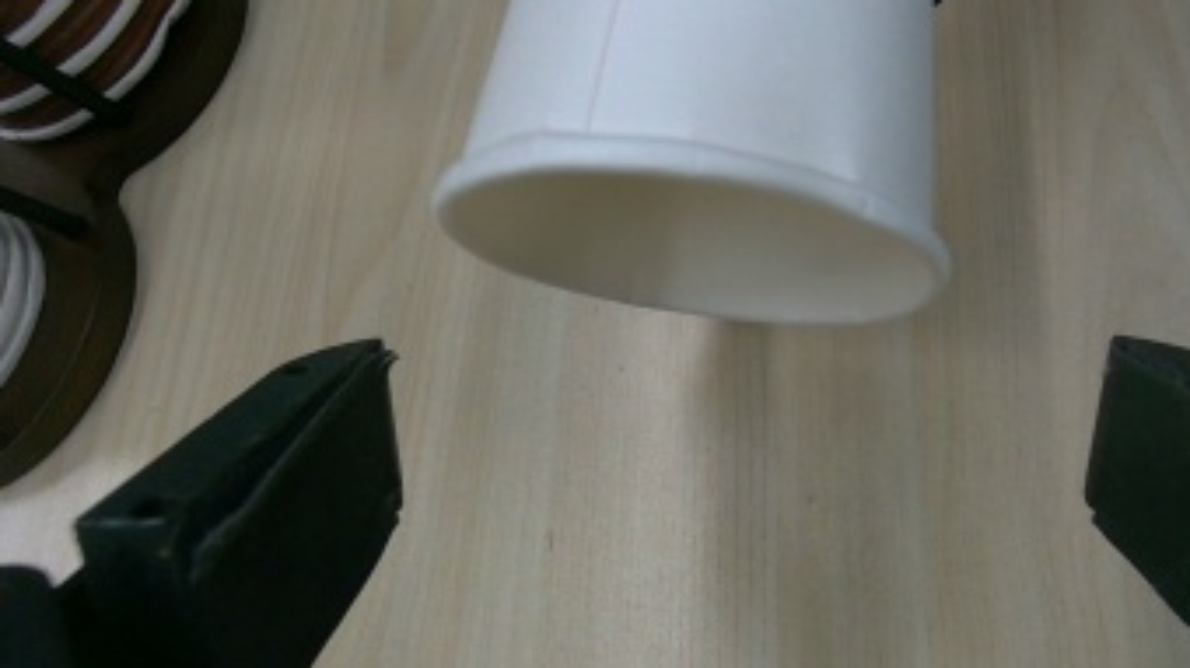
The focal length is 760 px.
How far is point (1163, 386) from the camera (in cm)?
7.5
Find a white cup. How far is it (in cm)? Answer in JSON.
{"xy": [712, 103], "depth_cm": 8.0}
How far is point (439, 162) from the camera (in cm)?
21.1
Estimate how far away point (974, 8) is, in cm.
18.2
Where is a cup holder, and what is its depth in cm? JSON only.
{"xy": [47, 295], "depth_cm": 21.9}
